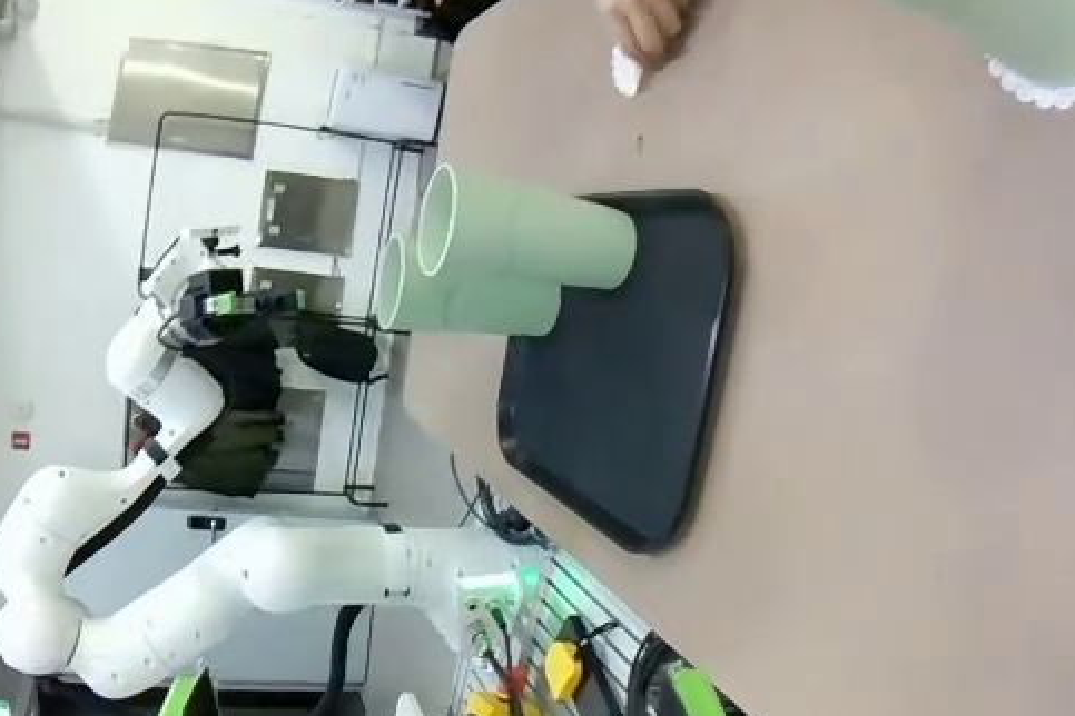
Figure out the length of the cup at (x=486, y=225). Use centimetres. 17.2 centimetres end to end.
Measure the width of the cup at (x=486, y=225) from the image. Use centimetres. 6.8 centimetres wide.
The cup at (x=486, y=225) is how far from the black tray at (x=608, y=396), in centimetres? The distance is about 18.0 centimetres.
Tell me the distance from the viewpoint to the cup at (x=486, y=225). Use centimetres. 56.2 centimetres.
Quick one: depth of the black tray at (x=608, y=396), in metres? It's roughly 0.648 metres from the lens.
